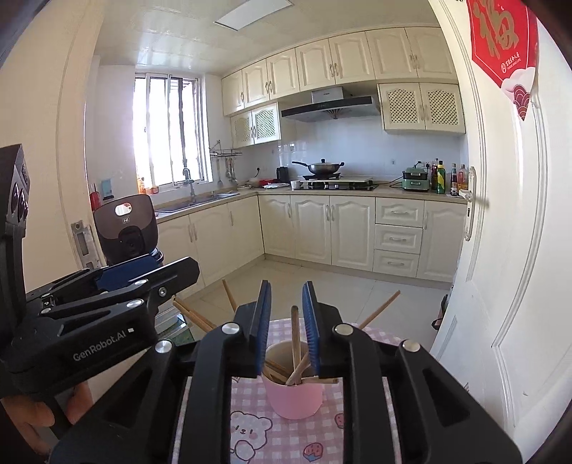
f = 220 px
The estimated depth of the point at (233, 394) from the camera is 11.1 in.
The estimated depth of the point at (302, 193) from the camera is 78.6 in.
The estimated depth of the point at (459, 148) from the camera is 57.5 in.
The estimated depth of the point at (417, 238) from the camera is 59.8 in.
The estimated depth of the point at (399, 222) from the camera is 62.0 in.
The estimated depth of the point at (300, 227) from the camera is 83.9 in.
